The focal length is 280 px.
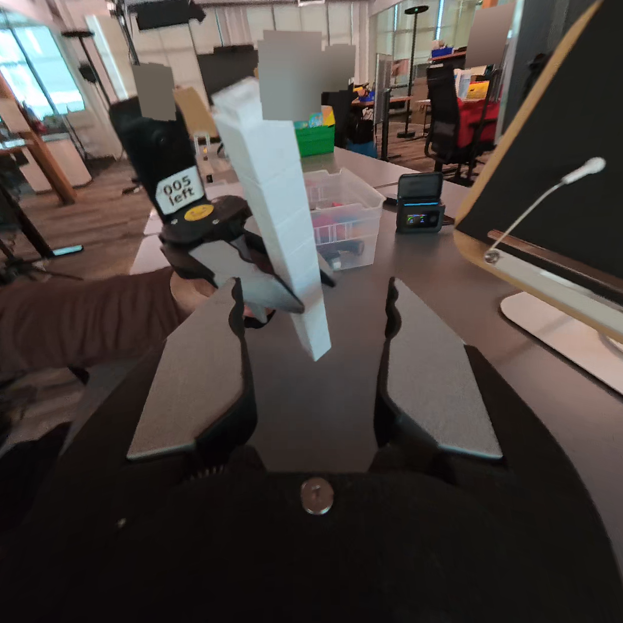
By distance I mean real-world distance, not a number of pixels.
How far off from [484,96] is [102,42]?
236.27 inches

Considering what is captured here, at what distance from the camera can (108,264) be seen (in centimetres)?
231.6

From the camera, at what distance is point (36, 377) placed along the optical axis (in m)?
1.388

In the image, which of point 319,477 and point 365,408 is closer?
point 319,477

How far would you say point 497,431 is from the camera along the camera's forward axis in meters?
0.065

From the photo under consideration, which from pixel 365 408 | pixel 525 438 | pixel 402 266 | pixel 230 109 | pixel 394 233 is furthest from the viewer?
pixel 394 233

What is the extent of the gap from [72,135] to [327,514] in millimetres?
7145

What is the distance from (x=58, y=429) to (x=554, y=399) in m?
0.664

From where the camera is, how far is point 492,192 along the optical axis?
0.868ft

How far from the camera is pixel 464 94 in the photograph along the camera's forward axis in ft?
8.035

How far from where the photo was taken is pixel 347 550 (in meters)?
0.044

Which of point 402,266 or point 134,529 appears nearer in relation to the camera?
point 134,529

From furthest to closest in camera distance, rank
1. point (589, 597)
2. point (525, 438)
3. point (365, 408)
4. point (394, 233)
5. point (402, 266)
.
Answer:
point (394, 233)
point (402, 266)
point (365, 408)
point (525, 438)
point (589, 597)

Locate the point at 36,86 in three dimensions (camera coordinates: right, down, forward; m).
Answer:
(-4.417, -3.645, 4.466)

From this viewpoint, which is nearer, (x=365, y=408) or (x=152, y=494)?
(x=152, y=494)

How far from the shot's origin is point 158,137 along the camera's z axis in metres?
0.191

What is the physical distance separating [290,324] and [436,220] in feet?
1.067

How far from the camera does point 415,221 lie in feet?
1.579

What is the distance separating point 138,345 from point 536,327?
1.439 ft

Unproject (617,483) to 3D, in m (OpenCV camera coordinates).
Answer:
(0.203, 0.112, 0.184)

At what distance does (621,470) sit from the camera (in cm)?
18.9

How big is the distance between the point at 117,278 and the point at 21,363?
13.5cm

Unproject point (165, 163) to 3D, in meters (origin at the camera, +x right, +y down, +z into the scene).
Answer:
(-0.108, -0.111, 0.207)
